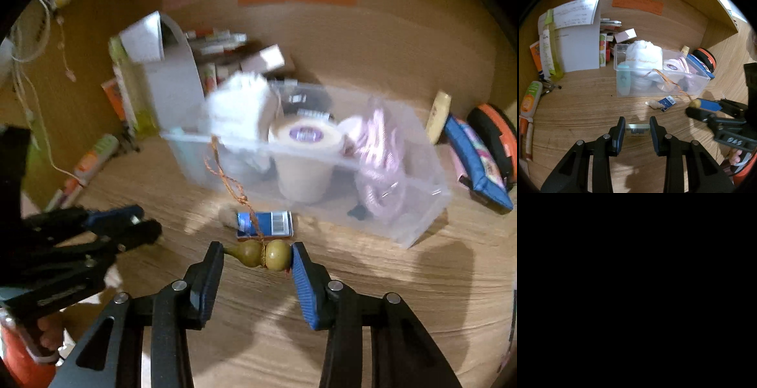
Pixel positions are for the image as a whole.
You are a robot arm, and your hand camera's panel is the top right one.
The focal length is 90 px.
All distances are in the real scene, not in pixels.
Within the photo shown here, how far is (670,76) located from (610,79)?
0.151 meters

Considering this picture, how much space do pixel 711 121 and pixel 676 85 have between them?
5.01 inches

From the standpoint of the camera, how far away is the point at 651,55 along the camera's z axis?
6.69 inches

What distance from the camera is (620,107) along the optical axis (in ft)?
0.588

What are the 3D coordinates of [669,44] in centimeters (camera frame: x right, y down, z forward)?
(16.3, -26.2, 39.1)

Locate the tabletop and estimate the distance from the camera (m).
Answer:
(581, 107), 0.159 m

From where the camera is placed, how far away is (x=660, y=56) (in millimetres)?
174

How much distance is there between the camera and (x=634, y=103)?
193mm

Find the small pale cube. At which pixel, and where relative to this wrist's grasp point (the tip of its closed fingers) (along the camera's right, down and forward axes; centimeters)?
[637, 130], offset (0.0, 0.9, -2.1)

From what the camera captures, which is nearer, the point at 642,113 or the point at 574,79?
the point at 642,113

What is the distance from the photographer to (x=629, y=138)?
0.139 m

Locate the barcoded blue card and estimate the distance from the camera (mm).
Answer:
(667, 102), 201 mm

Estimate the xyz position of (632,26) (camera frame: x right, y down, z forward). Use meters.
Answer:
(-0.021, -0.282, 0.293)

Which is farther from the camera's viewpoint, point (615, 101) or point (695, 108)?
point (615, 101)

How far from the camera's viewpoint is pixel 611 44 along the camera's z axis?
10.48 inches

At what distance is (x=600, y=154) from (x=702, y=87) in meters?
0.293

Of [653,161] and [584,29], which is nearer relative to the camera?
[653,161]

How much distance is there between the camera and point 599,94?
0.191 metres

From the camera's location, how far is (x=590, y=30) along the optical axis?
0.169 metres

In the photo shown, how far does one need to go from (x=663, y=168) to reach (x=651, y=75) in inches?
6.46

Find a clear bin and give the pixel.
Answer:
(694,87)
